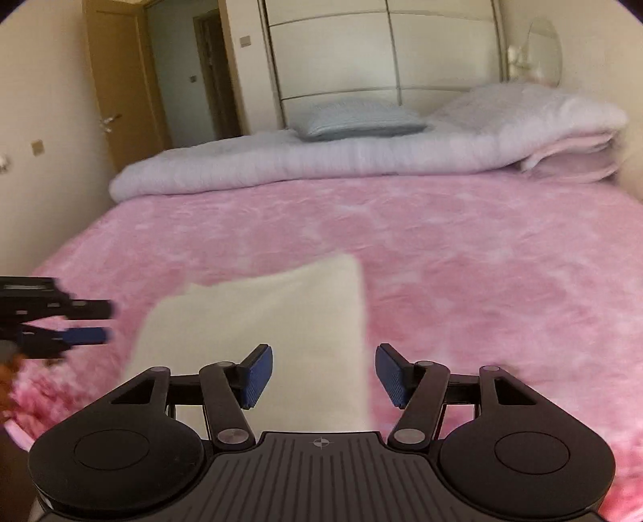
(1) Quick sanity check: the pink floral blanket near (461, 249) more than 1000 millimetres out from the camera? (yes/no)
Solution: no
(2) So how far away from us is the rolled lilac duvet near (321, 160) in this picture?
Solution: about 771 millimetres
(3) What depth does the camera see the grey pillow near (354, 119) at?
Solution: about 779 millimetres
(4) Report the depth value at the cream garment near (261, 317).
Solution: about 300 millimetres
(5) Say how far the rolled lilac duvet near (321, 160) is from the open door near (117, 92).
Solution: about 1444 millimetres
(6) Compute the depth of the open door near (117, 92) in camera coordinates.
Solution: about 1159 millimetres
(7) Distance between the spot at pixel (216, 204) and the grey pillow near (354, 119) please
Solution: about 469 millimetres
